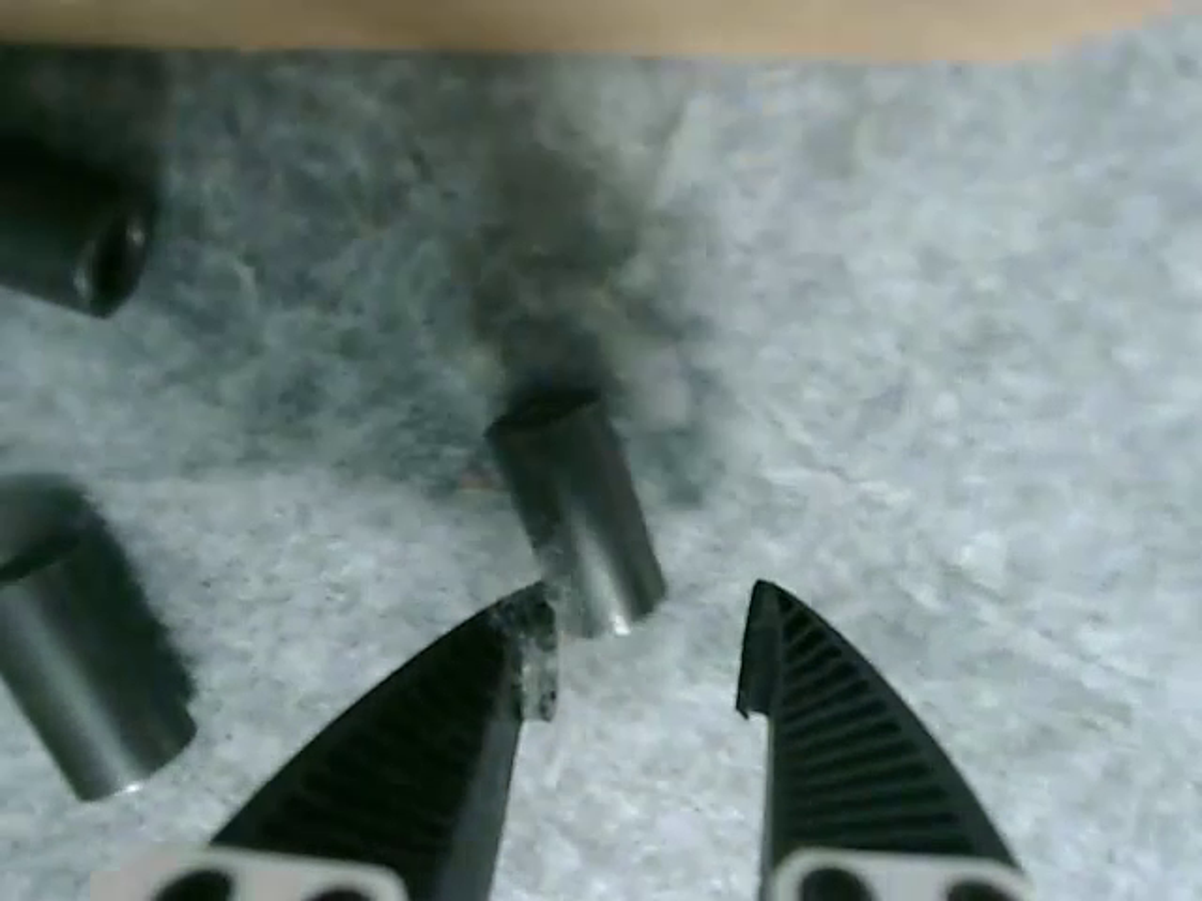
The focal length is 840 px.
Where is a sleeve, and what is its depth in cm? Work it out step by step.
Pixel: (581, 509)
Edges: (533, 395), (629, 627)
Apparent span = √((629 - 533)² + (627 - 395)²) = 251 px
True span ≈ 3.8 cm
Depth = focal length · true span / apparent span = 840 · 3.8 / 251 = 12.7 cm
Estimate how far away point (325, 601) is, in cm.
13.3
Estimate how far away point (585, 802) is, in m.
0.150
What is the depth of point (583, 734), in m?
0.147
